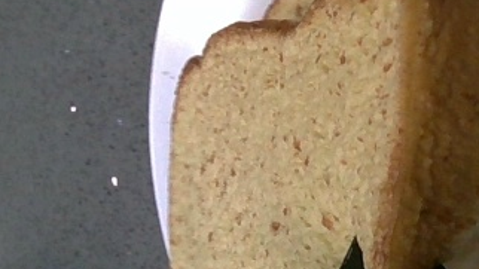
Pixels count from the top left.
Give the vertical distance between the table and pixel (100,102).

0.0 centimetres

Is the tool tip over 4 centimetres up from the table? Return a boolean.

True

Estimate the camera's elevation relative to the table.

15.9 centimetres

